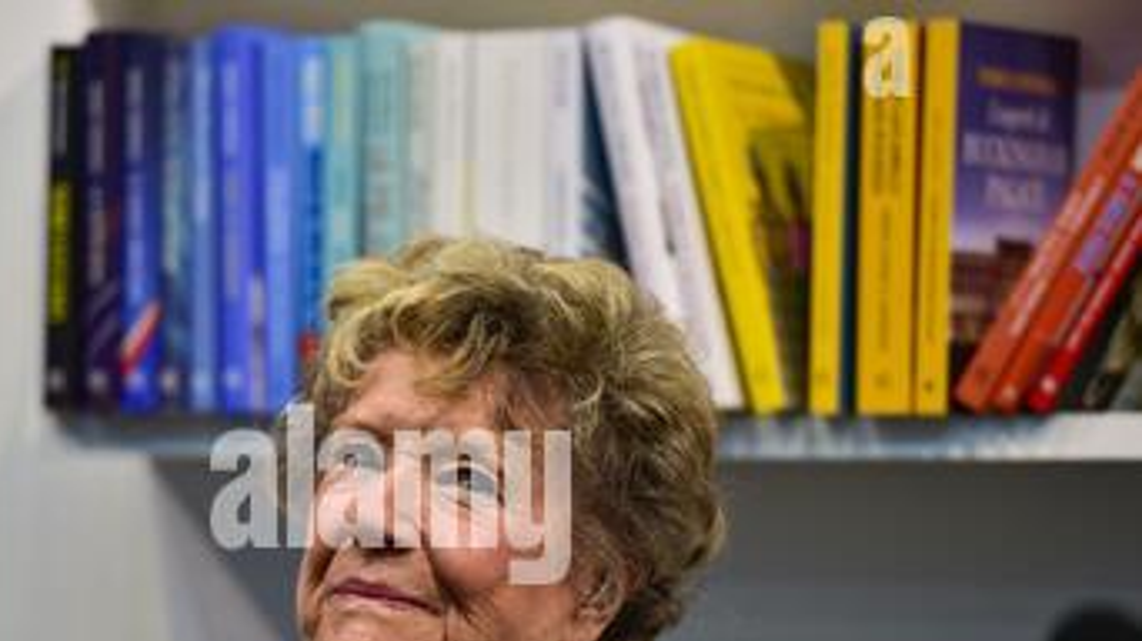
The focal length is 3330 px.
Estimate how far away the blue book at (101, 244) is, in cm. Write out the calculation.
Endpoints: (103, 33), (98, 407)
Actual size ≈ 21.0 cm
Apparent size = √((103 − 98)² + (407 − 33)²) = 374 px
Distance from the camera = focal length × actual size ÷ apparent size = 3330 × 21.0 ÷ 374 = 187.0 cm
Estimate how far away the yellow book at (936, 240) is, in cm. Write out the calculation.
Endpoints: (941, 17), (931, 415)
Actual size ≈ 21.2 cm
Apparent size = √((941 − 931)² + (415 − 17)²) = 398 px
Distance from the camera = focal length × actual size ÷ apparent size = 3330 × 21.2 ÷ 398 = 177.4 cm
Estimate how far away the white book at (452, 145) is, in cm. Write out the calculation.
Endpoints: (449, 31), (448, 235)
Actual size ≈ 11.3 cm
Apparent size = √((449 − 448)² + (235 − 31)²) = 204 px
Distance from the camera = focal length × actual size ÷ apparent size = 3330 × 11.3 ÷ 204 = 184.5 cm
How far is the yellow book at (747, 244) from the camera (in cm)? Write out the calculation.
Endpoints: (751, 47), (751, 412)
Actual size ≈ 19.8 cm
Apparent size = 412 − 47 = 365 px
Distance from the camera = focal length × actual size ÷ apparent size = 3330 × 19.8 ÷ 365 = 180.6 cm
